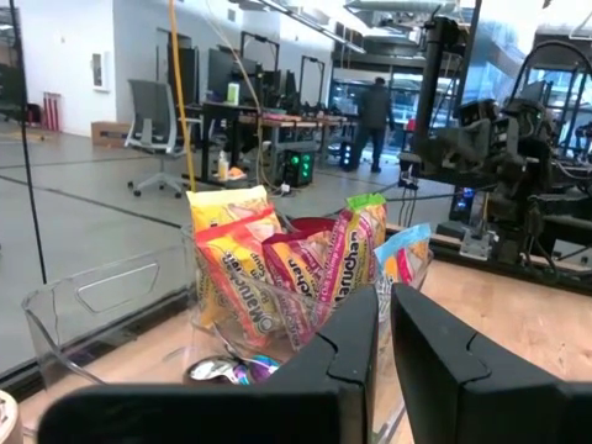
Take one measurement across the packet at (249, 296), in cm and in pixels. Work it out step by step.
Real span ≈ 13.4 cm
Opposite edges: (234, 222), (260, 346)
Span in the image = sqrt((260 - 234)^2 + (346 - 222)^2) = 127 px
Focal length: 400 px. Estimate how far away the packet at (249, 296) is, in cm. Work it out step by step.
Distance from the camera = focal length * real span / span in the image = 400 * 13.4 / 127 = 42.2 cm
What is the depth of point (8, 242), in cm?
257.2
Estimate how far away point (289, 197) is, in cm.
438.3
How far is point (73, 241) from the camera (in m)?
2.69
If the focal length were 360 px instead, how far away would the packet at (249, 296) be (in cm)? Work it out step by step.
Distance from the camera = focal length * real span / span in the image = 360 * 13.4 / 127 = 38.0 cm
